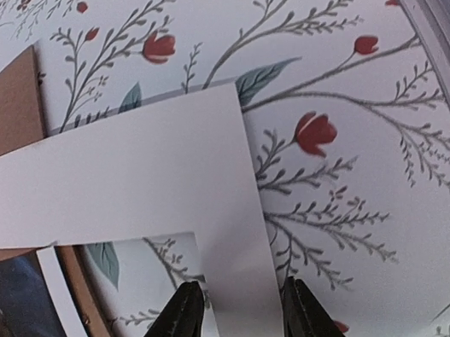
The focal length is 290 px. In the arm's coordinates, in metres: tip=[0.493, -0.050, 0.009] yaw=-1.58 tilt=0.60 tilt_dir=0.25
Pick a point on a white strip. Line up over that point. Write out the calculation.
White strip: at (54, 278)
Going straight down, the gripper lands at: (243, 289)
Gap right in the picture ≈ -0.091 m
Gap up in the picture ≈ -0.007 m (measured in the arm's xy plane; from this camera angle, the point appears above the landing spot)
Picture right, in the arm's axes = (cos(yaw), sin(yaw)) = (cos(-1.58), sin(-1.58)) = (-0.009, -1.000)
Picture up, in the arm's axes = (-sin(yaw), cos(yaw)) = (1.000, -0.009)
Move = gap right × picture right + gap up × picture up = -0.091 × (-0.009, -1.000) + (-0.007) × (1.000, -0.009) = (-0.006, 0.091) m
New position = tip + move = (0.493, -0.050) + (-0.006, 0.091) = (0.487, 0.041) m
Length of the move = √((-0.006)² + 0.091²) = 0.091 m
Already lined up (within 0.02 m)? 0.091 ≥ 0.02, so no
